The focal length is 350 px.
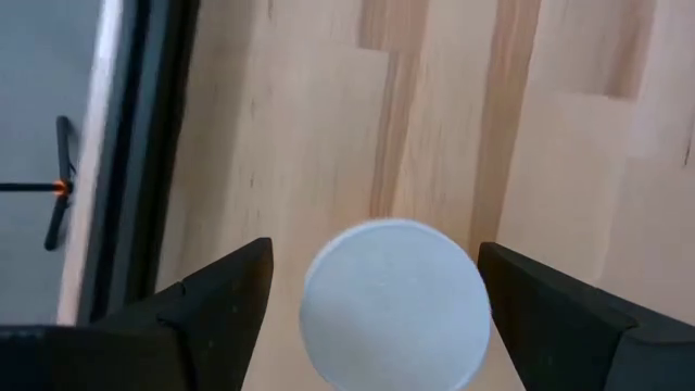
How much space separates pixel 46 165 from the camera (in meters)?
1.091

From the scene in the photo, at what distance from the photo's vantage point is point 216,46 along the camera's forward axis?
0.484 feet

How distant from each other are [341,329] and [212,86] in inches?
4.62

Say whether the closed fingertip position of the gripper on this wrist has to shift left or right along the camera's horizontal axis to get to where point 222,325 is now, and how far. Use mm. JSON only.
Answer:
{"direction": "left", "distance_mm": 37}

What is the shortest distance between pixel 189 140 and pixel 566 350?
14.8 cm

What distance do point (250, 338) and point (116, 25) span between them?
13.4 cm

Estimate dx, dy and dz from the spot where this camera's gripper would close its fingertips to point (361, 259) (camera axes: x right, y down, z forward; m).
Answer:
(-0.008, -0.005, -0.030)

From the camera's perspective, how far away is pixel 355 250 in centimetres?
8.0

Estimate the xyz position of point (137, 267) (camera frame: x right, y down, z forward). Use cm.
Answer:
(-8.8, 2.9, 14.5)

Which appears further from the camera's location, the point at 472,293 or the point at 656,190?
the point at 656,190

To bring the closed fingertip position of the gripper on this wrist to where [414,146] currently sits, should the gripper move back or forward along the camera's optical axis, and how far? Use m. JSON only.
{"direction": "forward", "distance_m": 0.034}

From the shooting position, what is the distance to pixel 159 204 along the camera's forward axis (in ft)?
0.488

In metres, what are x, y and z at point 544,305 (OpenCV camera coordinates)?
(0.043, 0.024, 0.077)

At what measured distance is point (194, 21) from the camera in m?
0.148

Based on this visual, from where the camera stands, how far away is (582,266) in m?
0.140

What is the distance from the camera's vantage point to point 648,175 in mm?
137

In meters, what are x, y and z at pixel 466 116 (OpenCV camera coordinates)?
(0.047, -0.033, 0.142)

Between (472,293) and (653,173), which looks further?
(653,173)

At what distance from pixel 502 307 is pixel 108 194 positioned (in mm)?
149

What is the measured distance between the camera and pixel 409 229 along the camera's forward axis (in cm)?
7.9

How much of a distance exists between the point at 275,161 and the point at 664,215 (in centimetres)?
15.7

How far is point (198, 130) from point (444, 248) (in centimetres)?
11.8

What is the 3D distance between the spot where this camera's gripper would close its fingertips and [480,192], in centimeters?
5.8

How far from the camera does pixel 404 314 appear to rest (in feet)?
0.259

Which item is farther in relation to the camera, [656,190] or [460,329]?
[656,190]
